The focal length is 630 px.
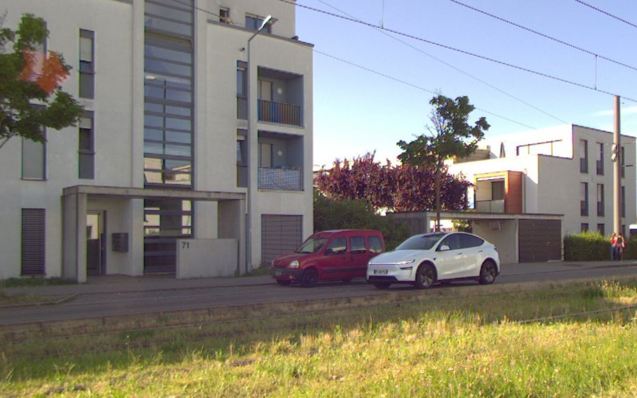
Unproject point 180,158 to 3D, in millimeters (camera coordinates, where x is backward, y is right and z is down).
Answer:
(-26321, -5739, -1603)

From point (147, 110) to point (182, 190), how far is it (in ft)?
15.3

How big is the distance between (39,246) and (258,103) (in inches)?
422

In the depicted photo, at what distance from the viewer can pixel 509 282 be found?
17251 mm

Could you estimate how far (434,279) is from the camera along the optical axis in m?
17.7

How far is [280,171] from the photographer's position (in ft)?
92.5

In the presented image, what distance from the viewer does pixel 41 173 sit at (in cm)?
2181

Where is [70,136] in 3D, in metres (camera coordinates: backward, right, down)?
(-22.45, -8.74, -2.13)

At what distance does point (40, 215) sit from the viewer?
71.3ft

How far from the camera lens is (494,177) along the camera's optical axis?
43679 millimetres

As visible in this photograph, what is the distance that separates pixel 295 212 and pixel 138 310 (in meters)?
17.5

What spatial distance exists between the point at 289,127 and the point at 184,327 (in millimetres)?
19344

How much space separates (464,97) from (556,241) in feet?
55.1

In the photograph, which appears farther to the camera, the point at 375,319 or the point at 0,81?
the point at 0,81

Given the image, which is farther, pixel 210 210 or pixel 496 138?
pixel 496 138

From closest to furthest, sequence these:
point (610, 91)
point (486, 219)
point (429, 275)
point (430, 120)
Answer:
point (429, 275), point (430, 120), point (486, 219), point (610, 91)

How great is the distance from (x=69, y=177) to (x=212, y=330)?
15.1 m

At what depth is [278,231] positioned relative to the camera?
2801 cm

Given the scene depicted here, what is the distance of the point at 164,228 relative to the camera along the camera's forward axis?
2482cm

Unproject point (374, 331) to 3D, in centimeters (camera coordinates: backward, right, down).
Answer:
(-923, 84, 190)

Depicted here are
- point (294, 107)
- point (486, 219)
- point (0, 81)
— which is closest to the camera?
point (0, 81)

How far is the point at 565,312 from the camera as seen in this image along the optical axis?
36.3 ft
